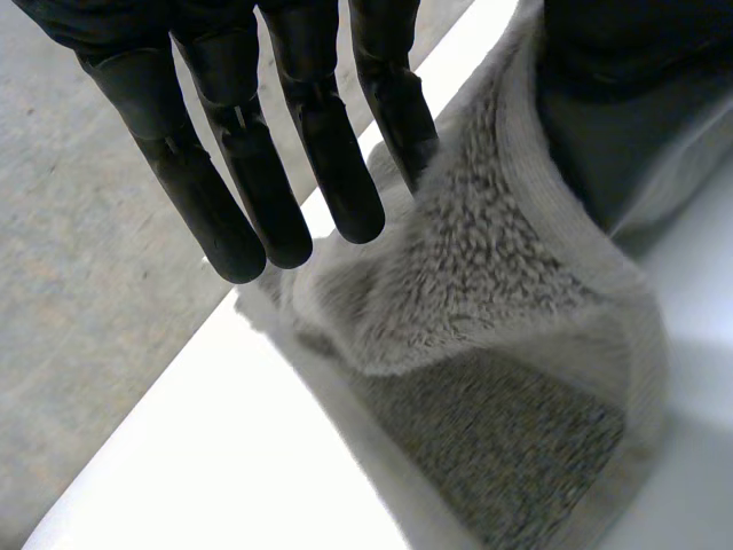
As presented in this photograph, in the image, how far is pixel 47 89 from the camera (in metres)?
0.54

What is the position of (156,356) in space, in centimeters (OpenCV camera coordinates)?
(-28.7, 10.6, 60.8)

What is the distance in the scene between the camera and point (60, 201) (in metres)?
0.55

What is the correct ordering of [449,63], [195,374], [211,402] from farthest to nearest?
[449,63], [195,374], [211,402]

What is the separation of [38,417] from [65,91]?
0.40 meters

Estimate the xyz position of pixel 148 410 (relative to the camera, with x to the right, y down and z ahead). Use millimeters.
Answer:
(-270, 163, 550)

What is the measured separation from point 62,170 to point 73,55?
0.14 meters

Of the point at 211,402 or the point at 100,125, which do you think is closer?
the point at 211,402

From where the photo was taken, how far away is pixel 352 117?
2.343 feet

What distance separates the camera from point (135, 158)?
582mm

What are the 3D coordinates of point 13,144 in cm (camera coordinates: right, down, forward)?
(-41.7, -15.8, 52.5)

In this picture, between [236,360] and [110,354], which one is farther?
[110,354]

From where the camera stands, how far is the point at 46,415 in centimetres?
55.5

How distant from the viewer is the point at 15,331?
536 millimetres

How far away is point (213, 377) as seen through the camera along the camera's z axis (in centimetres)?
47.8

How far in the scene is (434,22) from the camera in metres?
0.77

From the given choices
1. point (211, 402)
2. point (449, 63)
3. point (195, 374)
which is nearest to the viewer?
point (211, 402)

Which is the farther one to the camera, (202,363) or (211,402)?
(202,363)

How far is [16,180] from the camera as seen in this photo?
0.53m

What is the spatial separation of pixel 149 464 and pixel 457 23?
792 millimetres

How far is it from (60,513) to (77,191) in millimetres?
385

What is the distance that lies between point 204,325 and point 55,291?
0.596 ft
